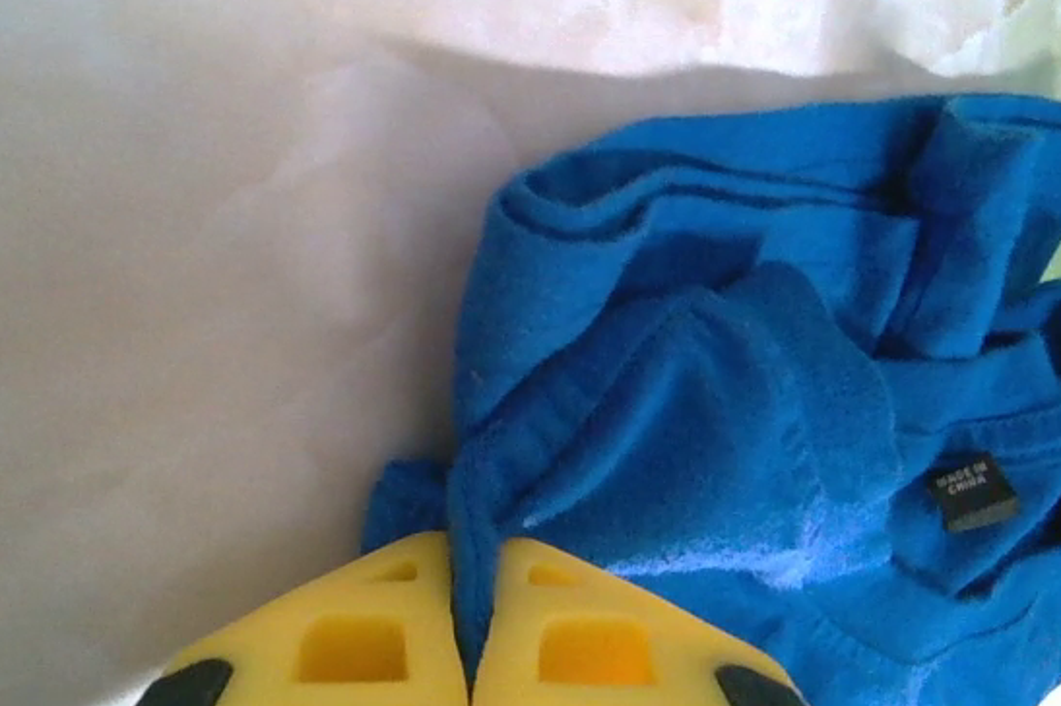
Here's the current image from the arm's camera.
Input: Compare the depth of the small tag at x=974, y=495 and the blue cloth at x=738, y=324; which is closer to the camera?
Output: the blue cloth
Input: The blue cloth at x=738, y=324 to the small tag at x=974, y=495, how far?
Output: roughly 9 cm
